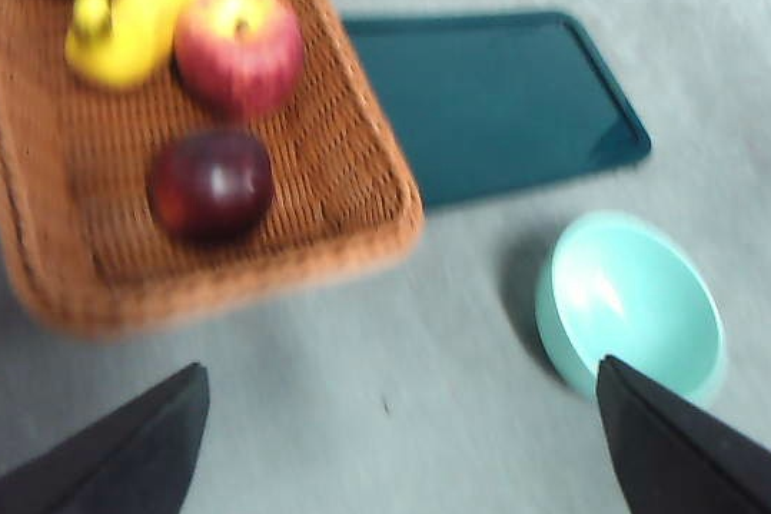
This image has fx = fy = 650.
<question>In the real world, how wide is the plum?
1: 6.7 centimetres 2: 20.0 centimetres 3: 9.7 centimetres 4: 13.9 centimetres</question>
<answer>1</answer>
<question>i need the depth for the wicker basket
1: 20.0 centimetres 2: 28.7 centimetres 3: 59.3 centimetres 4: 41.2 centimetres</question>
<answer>2</answer>
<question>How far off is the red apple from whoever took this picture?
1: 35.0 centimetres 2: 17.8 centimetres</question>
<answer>1</answer>
